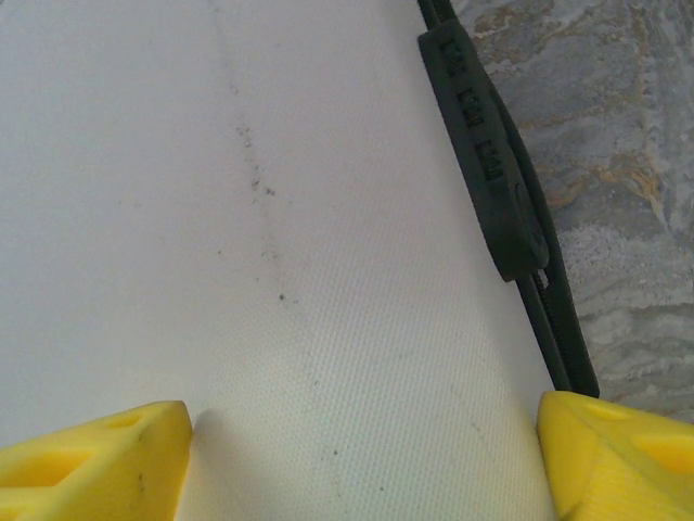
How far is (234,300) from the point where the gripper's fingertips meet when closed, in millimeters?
40

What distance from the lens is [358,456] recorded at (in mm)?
86

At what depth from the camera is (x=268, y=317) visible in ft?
0.318

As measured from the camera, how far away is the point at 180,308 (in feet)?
0.349

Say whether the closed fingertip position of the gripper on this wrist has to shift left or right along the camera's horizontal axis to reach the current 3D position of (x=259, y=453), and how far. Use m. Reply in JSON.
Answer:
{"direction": "left", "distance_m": 0.021}

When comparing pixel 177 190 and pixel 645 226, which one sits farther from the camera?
pixel 645 226

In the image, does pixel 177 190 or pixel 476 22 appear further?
pixel 476 22

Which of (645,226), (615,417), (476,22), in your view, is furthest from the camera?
(476,22)

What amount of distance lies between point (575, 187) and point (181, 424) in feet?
0.811

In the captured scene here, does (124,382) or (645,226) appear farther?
(645,226)

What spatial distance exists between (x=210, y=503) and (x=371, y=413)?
0.040 metres

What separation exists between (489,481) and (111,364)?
9.6 centimetres

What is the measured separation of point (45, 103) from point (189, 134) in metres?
0.052

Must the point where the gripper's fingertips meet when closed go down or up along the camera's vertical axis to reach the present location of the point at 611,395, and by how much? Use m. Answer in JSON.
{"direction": "down", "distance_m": 0.041}

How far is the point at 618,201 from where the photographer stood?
24.1 cm

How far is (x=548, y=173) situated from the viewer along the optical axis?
0.259m

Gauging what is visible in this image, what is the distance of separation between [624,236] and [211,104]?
0.759 feet

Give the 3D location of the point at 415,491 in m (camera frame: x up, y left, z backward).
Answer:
(-0.045, -0.012, -0.083)

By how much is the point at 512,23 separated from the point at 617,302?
0.188 meters

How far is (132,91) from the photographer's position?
11.8 cm

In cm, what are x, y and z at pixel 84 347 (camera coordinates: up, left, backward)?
(-2.3, 7.2, -11.3)

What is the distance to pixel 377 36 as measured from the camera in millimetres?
105

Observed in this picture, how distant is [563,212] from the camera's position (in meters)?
0.254

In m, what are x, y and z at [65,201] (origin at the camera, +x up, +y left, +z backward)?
(0.017, 0.082, -0.121)

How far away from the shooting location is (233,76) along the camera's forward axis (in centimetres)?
10.9

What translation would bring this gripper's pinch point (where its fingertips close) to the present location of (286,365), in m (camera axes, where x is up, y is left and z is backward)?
(0.012, 0.016, -0.001)

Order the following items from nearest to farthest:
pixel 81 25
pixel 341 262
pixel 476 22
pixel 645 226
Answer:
pixel 341 262 → pixel 81 25 → pixel 645 226 → pixel 476 22
